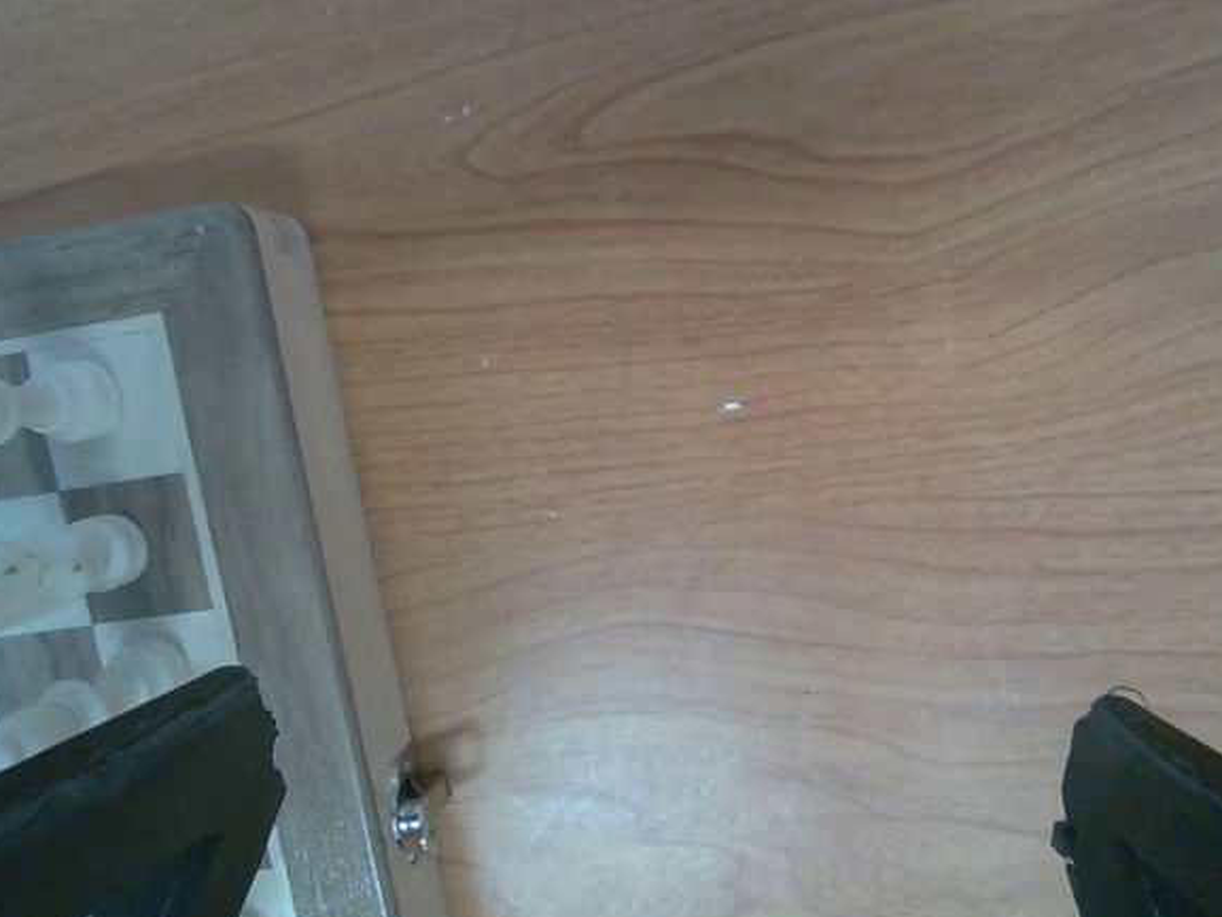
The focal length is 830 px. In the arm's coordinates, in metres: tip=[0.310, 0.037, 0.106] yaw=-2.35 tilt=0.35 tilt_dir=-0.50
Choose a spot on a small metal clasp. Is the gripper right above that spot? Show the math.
Small metal clasp: at (408, 790)
Going straight down, the gripper lands at: (720, 539)
Error right in the image ~ -0.073 m
Error up in the image ~ -0.060 m
Image right, in the arm's axes = (cos(yaw), sin(yaw)) = (cos(-2.35), sin(-2.35)) = (-0.703, -0.711)
Image up, in the arm's axes = (-sin(yaw), cos(yaw)) = (0.711, -0.703)
Move = error right * image right + error up * image up = -0.073 * (-0.703, -0.711) + (-0.060) * (0.711, -0.703) = (0.009, 0.094) m
Target = tip + move = (0.310, 0.037) + (0.009, 0.094) = (0.319, 0.131) m
Distance to move = sqrt(0.009**2 + 0.094**2) = 0.094 m
Lined up (within 0.02 m)? 0.094 >= 0.02, so no
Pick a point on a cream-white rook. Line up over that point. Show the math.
Cream-white rook: at (68, 402)
Going straight down, the gripper lands at: (720, 539)
Error right in the image ~ -0.130 m
Error up in the image ~ 0.032 m
Image right, in the arm's axes = (cos(yaw), sin(yaw)) = (cos(-2.35), sin(-2.35)) = (-0.703, -0.711)
Image up, in the arm's axes = (-sin(yaw), cos(yaw)) = (0.711, -0.703)
Move = error right * image right + error up * image up = -0.130 * (-0.703, -0.711) + 0.032 * (0.711, -0.703) = (0.114, 0.070) m
Target = tip + move = (0.310, 0.037) + (0.114, 0.070) = (0.424, 0.107) m
Distance to move = sqrt(0.114**2 + 0.070**2) = 0.134 m
Lined up before the move (within 0.02 m)? 0.134 >= 0.02, so no
